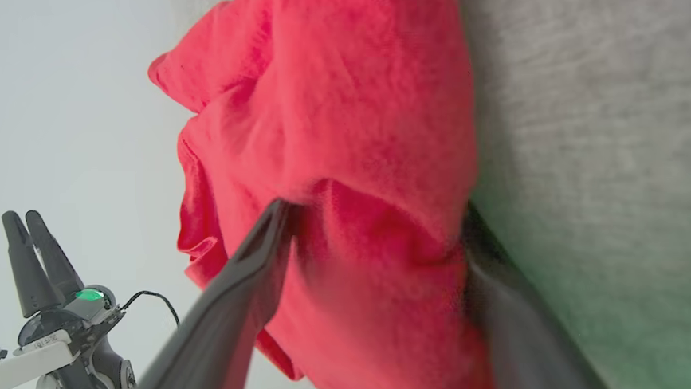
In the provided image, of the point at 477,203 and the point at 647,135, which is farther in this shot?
the point at 477,203

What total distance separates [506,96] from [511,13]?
0.015 metres

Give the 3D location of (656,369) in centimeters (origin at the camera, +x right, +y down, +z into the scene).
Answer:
(5.7, 3.2, 6.7)

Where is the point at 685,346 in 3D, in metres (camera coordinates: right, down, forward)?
(0.057, 0.026, 0.061)

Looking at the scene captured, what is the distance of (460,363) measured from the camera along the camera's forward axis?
0.281 feet

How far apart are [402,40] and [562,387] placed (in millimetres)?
65

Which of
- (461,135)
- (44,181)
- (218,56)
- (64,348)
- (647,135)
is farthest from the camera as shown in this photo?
(44,181)

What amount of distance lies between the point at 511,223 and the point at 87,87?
96.4cm

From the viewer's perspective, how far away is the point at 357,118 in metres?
0.080

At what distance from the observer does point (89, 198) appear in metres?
0.833

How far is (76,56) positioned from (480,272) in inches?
38.75

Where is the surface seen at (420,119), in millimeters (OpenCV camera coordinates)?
(15, -15, 75)

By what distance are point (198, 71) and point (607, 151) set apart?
0.585 ft

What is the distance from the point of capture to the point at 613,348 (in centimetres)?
7.3

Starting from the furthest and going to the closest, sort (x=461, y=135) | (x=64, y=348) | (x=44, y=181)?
1. (x=44, y=181)
2. (x=64, y=348)
3. (x=461, y=135)

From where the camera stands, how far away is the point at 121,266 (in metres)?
0.847

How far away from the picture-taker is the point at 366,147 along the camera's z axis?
0.079 metres

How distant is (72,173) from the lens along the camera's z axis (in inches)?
32.50

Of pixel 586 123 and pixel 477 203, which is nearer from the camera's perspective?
pixel 586 123

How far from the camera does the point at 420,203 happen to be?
78 mm

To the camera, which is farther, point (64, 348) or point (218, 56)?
point (64, 348)

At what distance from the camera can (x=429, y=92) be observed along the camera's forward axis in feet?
0.241
